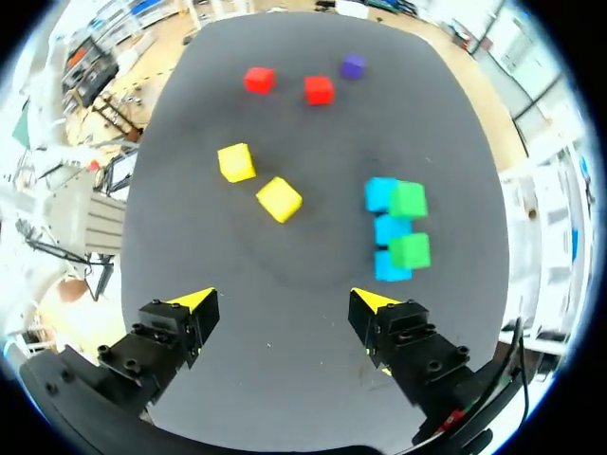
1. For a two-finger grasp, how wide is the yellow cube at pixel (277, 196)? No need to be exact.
4 centimetres
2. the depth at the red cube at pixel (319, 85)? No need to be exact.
22 centimetres
